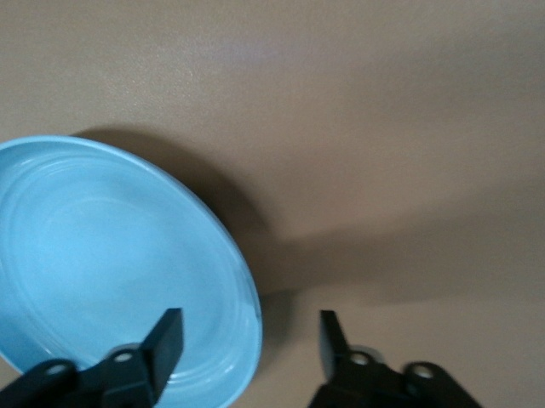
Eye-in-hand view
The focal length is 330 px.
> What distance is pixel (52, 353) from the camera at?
23.0 cm
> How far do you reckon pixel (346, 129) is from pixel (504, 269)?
10.3 cm
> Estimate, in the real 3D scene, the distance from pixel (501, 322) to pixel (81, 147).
23.0 cm
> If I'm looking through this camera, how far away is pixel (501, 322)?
16.8 cm
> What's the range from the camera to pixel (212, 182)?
17.2 cm
